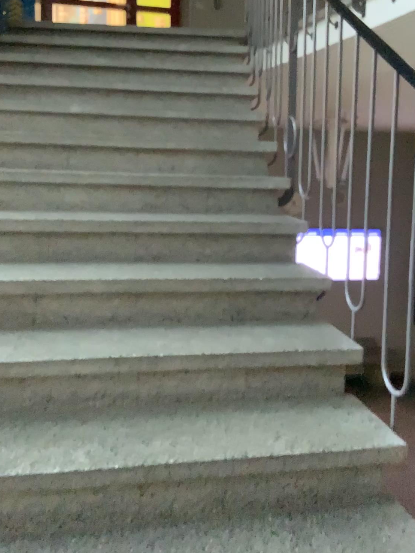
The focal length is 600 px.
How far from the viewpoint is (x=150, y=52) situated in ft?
12.6

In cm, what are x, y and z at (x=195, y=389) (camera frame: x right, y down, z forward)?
(-3, 32, 174)

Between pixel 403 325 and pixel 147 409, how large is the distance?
720mm

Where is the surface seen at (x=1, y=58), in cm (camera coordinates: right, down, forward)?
(-125, -132, 363)

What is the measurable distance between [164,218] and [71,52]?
6.37 feet

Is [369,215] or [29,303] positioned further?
[29,303]

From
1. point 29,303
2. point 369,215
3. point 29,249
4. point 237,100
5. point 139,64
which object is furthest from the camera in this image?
point 139,64

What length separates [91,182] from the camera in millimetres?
2555

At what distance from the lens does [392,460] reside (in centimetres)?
153

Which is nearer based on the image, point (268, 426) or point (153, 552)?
point (153, 552)

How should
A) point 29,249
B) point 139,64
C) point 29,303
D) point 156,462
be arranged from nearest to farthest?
1. point 156,462
2. point 29,303
3. point 29,249
4. point 139,64

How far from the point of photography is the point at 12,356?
1681 millimetres

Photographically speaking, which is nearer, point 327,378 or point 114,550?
point 114,550

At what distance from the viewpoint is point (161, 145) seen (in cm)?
289

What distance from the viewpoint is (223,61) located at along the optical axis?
3.74 meters

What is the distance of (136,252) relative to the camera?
87.2 inches

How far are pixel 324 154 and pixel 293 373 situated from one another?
0.82m

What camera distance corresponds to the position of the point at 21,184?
249 cm

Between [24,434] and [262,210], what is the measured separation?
1.36 metres

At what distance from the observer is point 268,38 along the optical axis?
2.81 m

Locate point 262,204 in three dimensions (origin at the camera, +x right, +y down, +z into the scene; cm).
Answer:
(24, -31, 255)

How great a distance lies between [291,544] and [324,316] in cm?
81

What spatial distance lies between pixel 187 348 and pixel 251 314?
0.30 metres
